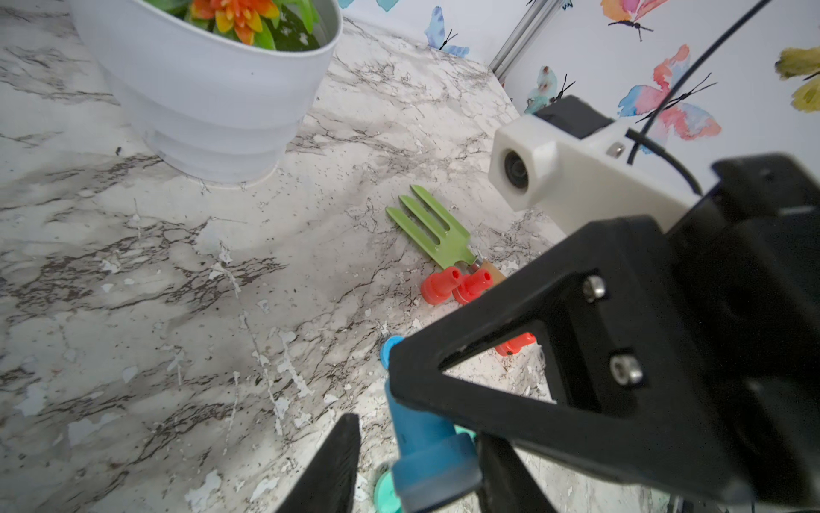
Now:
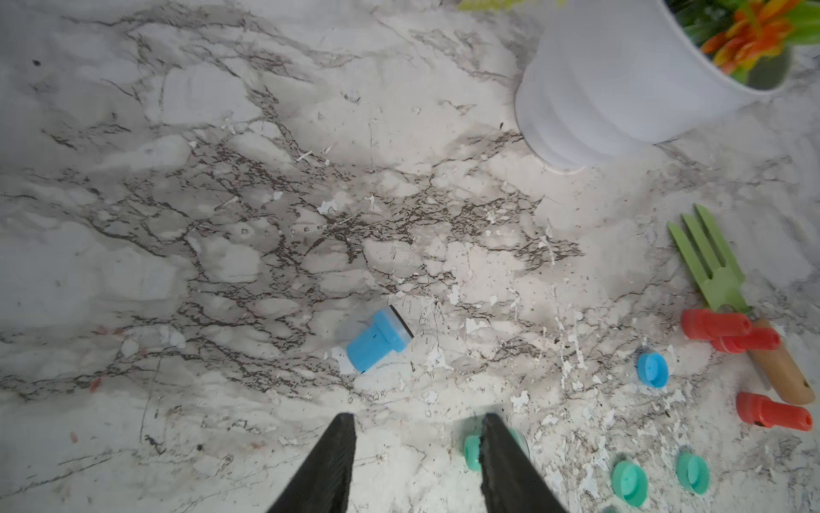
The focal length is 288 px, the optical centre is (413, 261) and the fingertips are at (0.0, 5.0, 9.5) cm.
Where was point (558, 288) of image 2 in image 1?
[252, 316]
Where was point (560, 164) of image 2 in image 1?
[228, 178]
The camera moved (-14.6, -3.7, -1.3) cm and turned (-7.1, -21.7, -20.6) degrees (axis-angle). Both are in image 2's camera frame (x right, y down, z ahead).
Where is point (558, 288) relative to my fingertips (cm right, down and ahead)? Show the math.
Same point in image 1: (252, 316)
Lens distortion: small
Without the rotation = (252, 316) rotated by (7.1, 21.7, 20.6) degrees = (372, 241)
Shift in x = 372 - 558 = -186 px
Pixels from centre = 372 - 413 = -41 px
Depth = (focal length * move right - pixels from centre * move ahead) / shift = (288 * (-14.6) - (-41) * (-1.3)) / (-186) = (-4204.8 - 53.3) / (-186) = -4258.1 / (-186) = 22.9 cm
Right of the camera = (x - centre x) * depth / focal length = (558 - 413) * 22.9 / 288 = 11.5 cm
Down from the camera = (y - centre y) * depth / focal length = (288 - 261) * 22.9 / 288 = 2.1 cm
Offset = (right, down, depth) - fingertips = (11.5, 2.1, 22.9) - (0.0, 5.0, 9.5) = (11.5, -2.9, 13.4) cm
Is that point where the fingertips would close? no
